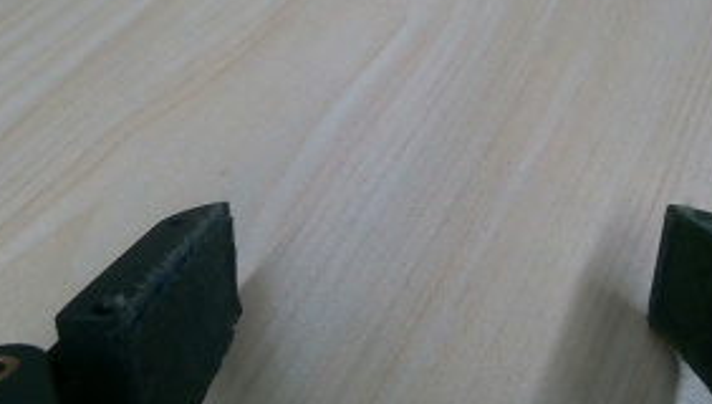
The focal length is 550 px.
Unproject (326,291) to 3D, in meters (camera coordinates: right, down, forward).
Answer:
(-0.005, 0.017, 0.106)

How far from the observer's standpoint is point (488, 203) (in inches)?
4.44

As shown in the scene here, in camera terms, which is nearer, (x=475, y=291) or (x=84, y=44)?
(x=475, y=291)

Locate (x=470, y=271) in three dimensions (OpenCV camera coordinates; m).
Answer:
(0.023, 0.014, 0.106)

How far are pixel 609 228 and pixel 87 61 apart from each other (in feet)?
0.417

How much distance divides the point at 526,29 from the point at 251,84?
0.070 meters

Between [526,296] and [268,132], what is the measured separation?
6.6 cm

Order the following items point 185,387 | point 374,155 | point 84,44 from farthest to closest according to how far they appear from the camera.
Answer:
point 84,44 > point 374,155 > point 185,387

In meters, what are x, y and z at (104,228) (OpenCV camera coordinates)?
(-0.051, 0.005, 0.115)

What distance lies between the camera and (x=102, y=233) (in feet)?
0.377

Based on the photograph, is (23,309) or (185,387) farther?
(23,309)

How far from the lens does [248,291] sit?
0.351ft

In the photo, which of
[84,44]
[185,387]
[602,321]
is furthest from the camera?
[84,44]

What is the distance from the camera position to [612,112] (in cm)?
12.2

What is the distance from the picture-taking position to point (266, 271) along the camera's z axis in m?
0.109

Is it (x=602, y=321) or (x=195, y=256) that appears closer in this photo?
(x=195, y=256)

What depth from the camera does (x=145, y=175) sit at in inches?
4.77

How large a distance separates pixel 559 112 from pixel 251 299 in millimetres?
79

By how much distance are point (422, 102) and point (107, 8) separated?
0.087m

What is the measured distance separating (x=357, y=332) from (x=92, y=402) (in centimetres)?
4.9

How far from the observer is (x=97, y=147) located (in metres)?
0.125

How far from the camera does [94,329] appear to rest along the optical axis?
2.36 inches

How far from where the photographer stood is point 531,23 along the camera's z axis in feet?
0.449
